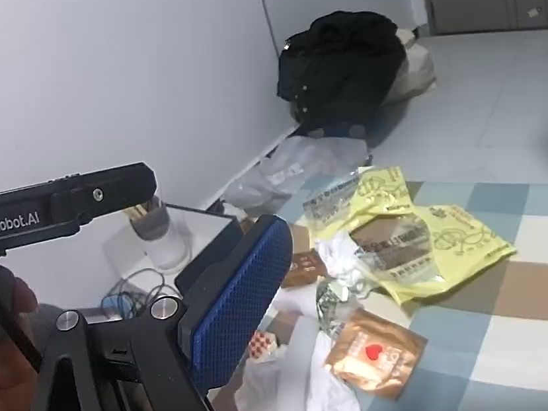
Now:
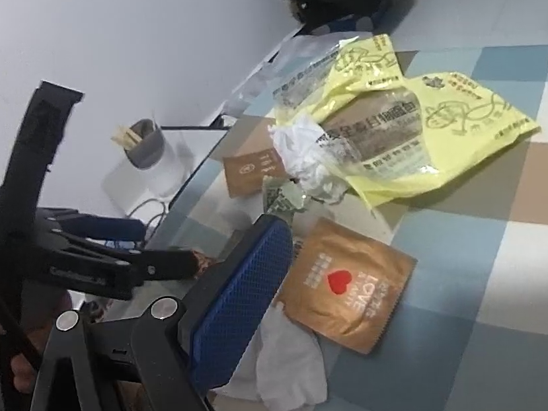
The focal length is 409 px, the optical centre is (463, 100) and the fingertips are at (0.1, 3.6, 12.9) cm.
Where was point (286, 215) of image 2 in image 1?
[334, 304]
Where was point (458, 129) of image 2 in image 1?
[458, 250]
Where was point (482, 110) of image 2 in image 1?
[475, 237]
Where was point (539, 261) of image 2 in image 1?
[514, 341]
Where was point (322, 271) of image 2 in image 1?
[361, 344]
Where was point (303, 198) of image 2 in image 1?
[344, 293]
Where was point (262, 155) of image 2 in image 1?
[302, 257]
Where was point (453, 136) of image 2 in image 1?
[454, 255]
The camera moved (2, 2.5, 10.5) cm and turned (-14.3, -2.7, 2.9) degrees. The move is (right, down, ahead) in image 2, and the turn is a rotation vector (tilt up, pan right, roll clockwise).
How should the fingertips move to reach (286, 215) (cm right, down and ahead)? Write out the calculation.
Match in image 1: (334, 304)
Lens distortion: significant, but it mostly cancels in the depth
With the camera's turn undone = (334, 304) rotated by (14.3, 2.7, -2.9) degrees = (372, 192)
Disparity in x = 372 - 286 = 86 px
Pixels from centre = 372 - 463 = -91 px
Depth = (focal length * move right - pixels from centre * move ahead) / disparity = (409 * 2 - (-91) * 10.5) / 86 = (818 - (-955.5)) / 86 = 1773.5 / 86 = 20.6 cm
Right of the camera ≈ -9.9 cm
Down from the camera ≈ 6.4 cm
Offset = (right, down, depth) - fingertips = (-9.9, 6.4, 20.6) - (0.1, 3.6, 12.9) = (-10.0, 2.8, 7.7) cm
Between the fingers? no
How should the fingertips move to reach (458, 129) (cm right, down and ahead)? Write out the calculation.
Match in image 1: (458, 250)
Lens distortion: small
With the camera's turn undone = (458, 250) rotated by (14.3, 2.7, -2.9) degrees = (482, 142)
Disparity in x = 482 - 458 = 24 px
Pixels from centre = 482 - 463 = 19 px
Depth = (focal length * move right - pixels from centre * move ahead) / disparity = (409 * 2 - 19 * 10.5) / 24 = (818 - 199.5) / 24 = 618.5 / 24 = 25.8 cm
Right of the camera = (x - centre x) * depth / focal length = (458 - 463) * 25.8 / 409 = -0.3 cm
Down from the camera = (y - centre y) * depth / focal length = (129 - 100) * 25.8 / 409 = 1.8 cm
Offset = (right, down, depth) - fingertips = (-0.3, 1.8, 25.8) - (0.1, 3.6, 12.9) = (-0.4, -1.8, 12.9) cm
Between the fingers? no
